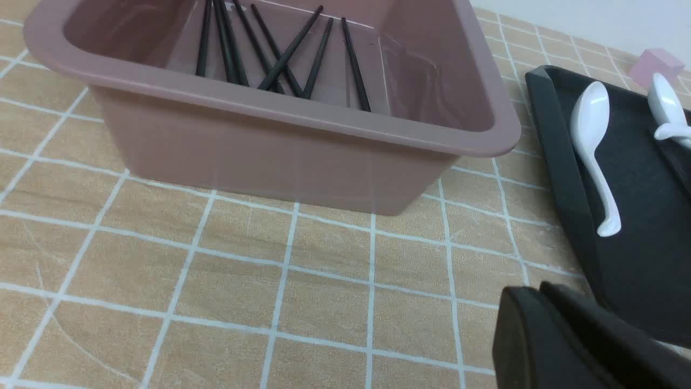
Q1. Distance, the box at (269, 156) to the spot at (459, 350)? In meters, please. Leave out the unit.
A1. 0.139

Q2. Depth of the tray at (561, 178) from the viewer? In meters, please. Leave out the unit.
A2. 0.336

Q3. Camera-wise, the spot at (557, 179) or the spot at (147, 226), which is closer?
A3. spot at (147, 226)

